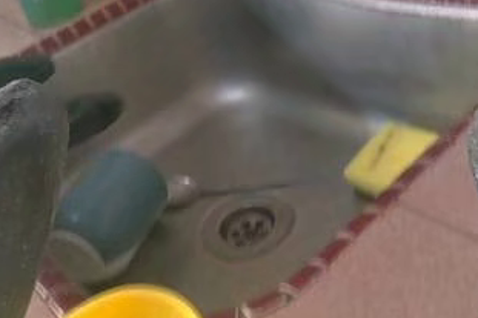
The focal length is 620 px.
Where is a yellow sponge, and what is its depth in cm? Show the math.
Pixel: (400, 143)
Endpoints: (355, 187), (415, 127)
Size in pixels = √((415 − 355)² + (187 − 127)²) = 85 px
Physical size ≈ 7.2 cm
Depth = focal length × physical size / size in pixels = 620 × 7.2 / 85 = 52.5 cm
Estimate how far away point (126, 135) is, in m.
0.657
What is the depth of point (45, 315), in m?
0.285
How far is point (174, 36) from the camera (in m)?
0.667
